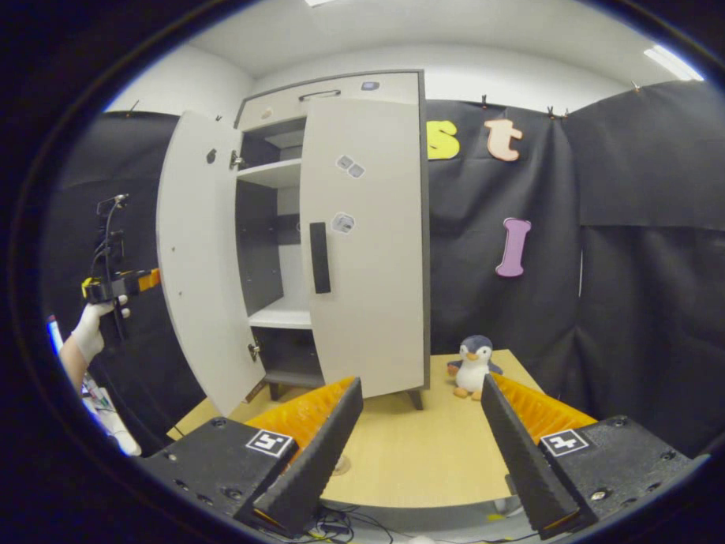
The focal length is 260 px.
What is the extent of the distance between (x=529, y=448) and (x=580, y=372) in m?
1.40

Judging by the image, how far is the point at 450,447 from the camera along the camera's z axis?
52.3 centimetres

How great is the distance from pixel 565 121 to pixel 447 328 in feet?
4.54

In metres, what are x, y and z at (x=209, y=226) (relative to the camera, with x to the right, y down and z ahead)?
(-0.367, -0.121, 0.504)

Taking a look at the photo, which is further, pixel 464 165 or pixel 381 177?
pixel 464 165

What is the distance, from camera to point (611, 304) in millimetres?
685

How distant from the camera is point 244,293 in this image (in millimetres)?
660

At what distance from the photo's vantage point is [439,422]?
0.64 meters

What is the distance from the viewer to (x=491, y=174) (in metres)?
0.93

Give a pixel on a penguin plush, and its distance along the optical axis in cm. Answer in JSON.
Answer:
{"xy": [473, 365], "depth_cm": 72.3}

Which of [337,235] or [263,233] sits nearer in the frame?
[337,235]

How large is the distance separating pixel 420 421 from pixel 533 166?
4.140 ft

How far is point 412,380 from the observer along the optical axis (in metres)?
0.63

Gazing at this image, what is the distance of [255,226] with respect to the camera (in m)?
0.72

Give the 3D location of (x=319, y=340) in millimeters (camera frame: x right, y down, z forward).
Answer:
(-104, 177, 562)

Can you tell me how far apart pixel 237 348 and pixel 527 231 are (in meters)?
1.19

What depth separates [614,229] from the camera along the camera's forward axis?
0.64 m

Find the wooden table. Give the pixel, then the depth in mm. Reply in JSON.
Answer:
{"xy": [416, 457], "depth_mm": 504}

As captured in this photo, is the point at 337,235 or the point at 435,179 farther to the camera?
the point at 435,179
